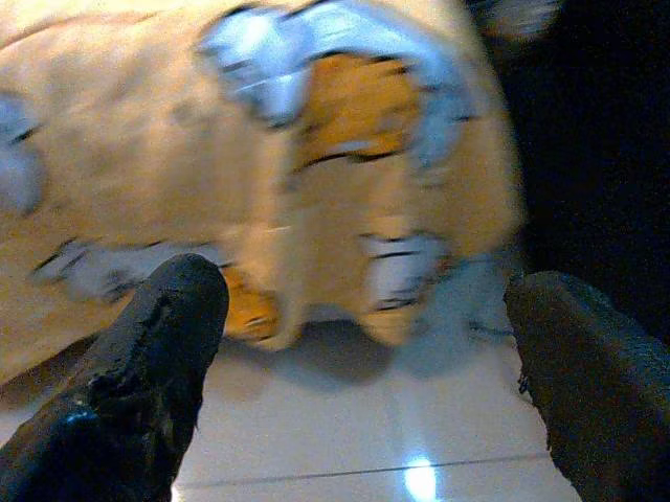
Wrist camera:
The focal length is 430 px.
In camera coordinates, the surface at (310, 83) has a depth of 403 millimetres.
The range from the camera to the surface at (608, 356) is 68 millimetres.
From the viewpoint of this photo, the surface at (644, 366) is 64 millimetres away.
Taking depth into account, the surface at (283, 42) and the surface at (637, 455) are 407 millimetres apart.
The distance between the lens and the surface at (637, 455) is 62 millimetres.
From the lens, the surface at (283, 42) is about 391 millimetres away.
From the viewpoint of this photo, the surface at (313, 67) is 398 millimetres away.
The surface at (32, 82) appears at a camera distance of 386 millimetres.
